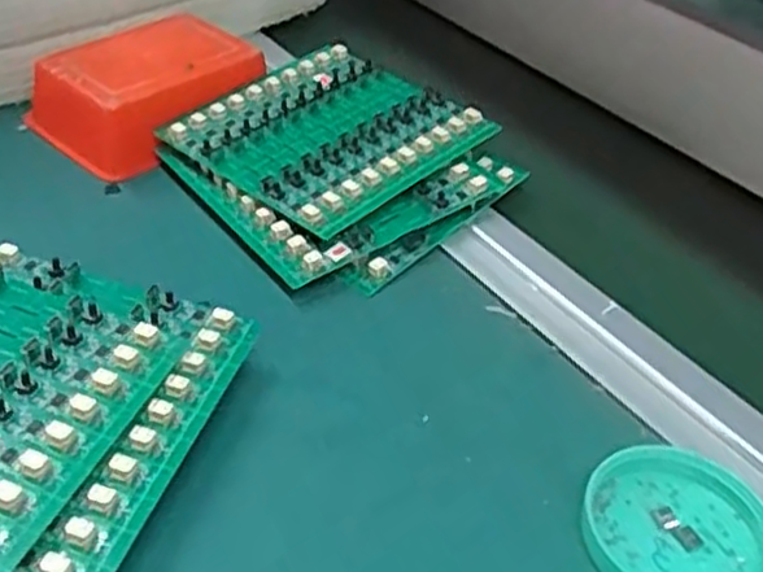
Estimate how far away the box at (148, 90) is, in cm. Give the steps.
Edge pixels: (57, 150), (209, 23)
Physical size ~ 11.6 cm
Apparent size = sqrt((209 - 57)**2 + (150 - 23)**2) = 198 px
Focal length ~ 910 px
Depth = focal length * physical size / apparent size = 910 * 11.6 / 198 = 53.3 cm
